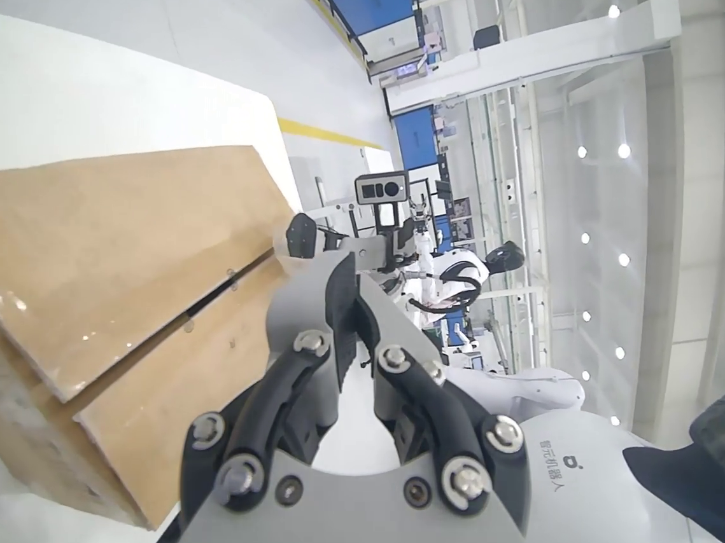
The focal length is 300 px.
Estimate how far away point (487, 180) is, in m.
6.34
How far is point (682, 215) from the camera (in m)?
3.82
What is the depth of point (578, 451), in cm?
40.1
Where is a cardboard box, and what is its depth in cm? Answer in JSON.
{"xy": [93, 322], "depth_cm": 17.1}
